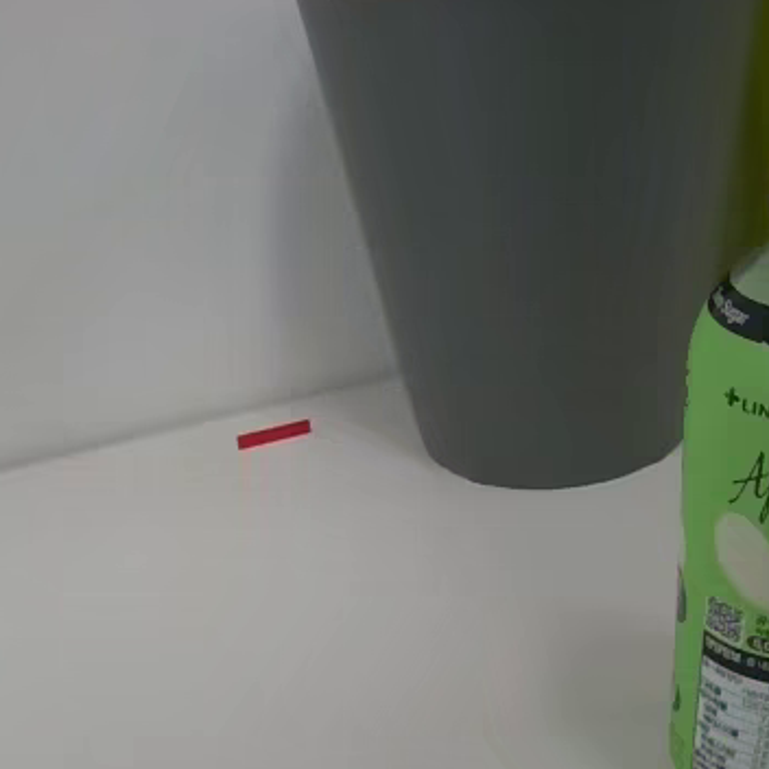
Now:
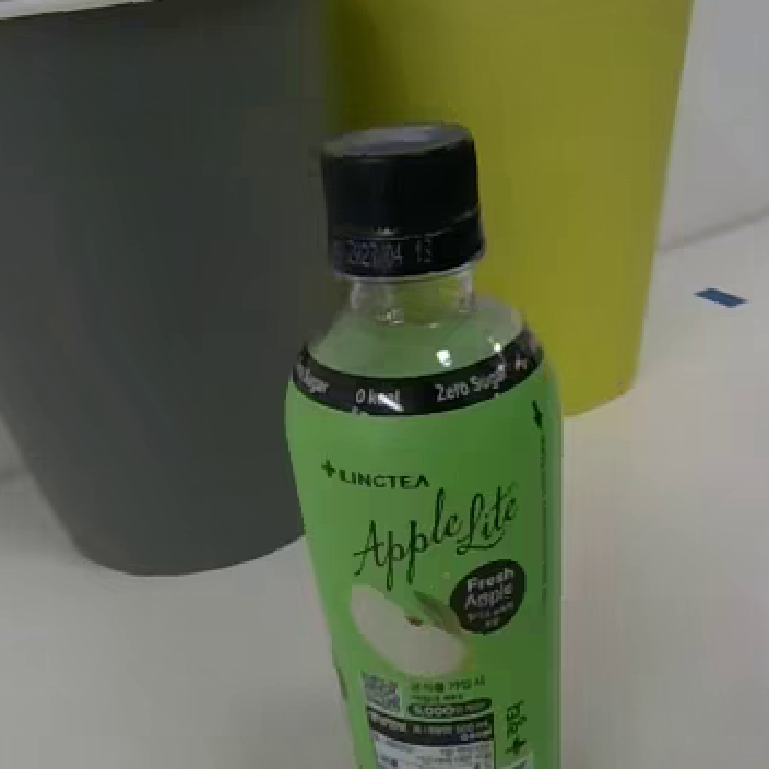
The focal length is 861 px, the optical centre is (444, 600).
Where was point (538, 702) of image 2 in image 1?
out of view
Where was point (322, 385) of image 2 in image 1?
[741, 316]
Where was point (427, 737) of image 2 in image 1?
[758, 671]
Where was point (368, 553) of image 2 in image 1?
[748, 483]
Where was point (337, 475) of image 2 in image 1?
[739, 404]
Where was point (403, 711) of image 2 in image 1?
[741, 641]
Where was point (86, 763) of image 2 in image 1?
[419, 639]
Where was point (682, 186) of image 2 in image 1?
out of view
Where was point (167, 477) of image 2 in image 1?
[526, 396]
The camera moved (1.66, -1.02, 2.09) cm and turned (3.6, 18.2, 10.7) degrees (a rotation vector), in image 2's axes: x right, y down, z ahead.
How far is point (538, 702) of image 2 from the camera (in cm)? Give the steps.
In image 1: out of view, so can't triangulate
Depth ≈ 22.5 cm
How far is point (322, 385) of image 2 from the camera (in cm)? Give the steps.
In image 1: (741, 316)
Lens distortion: small
Without the rotation = (741, 316) rotated by (-3.6, -18.2, -10.7) degrees = (407, 364)
Disparity in x = 407 − 322 = 85 px
Pixels from centre = 407 − 444 = -37 px
Depth = (focal length × move right − pixels from centre × move ahead) ÷ disparity = (861 × 1.66 − (-37) × 2.09) ÷ 85 = (1429.26 − (-77.33)) ÷ 85 = 1506.59 ÷ 85 = 17.7 cm
